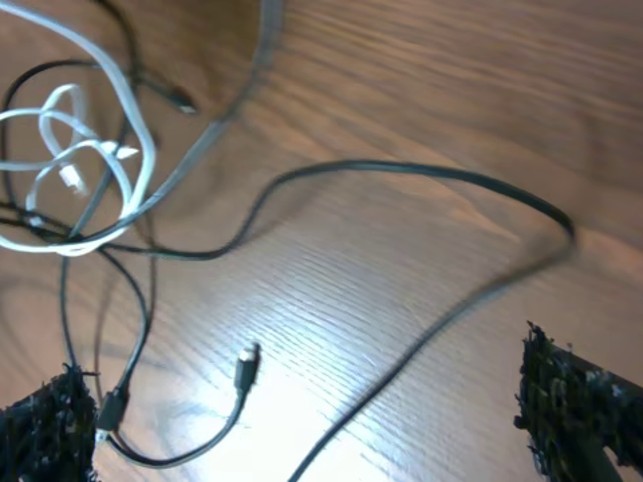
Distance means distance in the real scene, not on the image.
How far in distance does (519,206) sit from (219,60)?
0.227 meters

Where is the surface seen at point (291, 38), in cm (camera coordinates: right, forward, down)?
(-2.1, 29.8, -14.0)

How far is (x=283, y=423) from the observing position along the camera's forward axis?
0.953 feet

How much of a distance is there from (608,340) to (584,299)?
2.4 centimetres

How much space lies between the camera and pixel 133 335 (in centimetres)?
32.9

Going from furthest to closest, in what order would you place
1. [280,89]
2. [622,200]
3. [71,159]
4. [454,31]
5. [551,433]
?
1. [71,159]
2. [280,89]
3. [454,31]
4. [622,200]
5. [551,433]

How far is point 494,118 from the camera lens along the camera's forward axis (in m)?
0.259

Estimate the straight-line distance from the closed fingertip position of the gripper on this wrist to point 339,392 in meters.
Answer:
0.197

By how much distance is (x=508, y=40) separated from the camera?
0.848 ft

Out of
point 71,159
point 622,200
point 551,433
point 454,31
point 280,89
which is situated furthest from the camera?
point 71,159

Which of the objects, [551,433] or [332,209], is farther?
[332,209]

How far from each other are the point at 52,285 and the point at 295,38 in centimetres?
28.2

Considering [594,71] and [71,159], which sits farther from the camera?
[71,159]

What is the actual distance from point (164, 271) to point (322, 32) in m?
0.205

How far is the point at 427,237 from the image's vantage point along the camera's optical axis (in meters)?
0.268

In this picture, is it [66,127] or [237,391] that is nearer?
[237,391]

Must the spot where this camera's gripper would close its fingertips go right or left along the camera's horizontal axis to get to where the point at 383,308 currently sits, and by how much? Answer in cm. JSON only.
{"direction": "right", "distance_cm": 4.5}

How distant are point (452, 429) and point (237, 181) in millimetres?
210

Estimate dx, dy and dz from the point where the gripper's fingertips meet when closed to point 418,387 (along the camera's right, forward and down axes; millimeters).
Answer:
(65, 172, 54)

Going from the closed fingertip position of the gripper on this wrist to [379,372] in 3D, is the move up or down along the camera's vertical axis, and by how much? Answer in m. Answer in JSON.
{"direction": "down", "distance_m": 0.048}

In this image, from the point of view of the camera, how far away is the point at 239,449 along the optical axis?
0.983 feet

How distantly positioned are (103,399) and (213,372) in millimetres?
101

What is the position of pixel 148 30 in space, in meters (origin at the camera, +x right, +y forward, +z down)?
(-0.138, 0.333, -0.168)

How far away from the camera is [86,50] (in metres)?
0.351

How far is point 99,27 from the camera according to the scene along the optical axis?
34.7 cm

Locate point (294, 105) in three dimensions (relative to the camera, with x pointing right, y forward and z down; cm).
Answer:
(-1.9, 29.5, -9.3)

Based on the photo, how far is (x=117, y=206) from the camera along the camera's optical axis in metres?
0.337
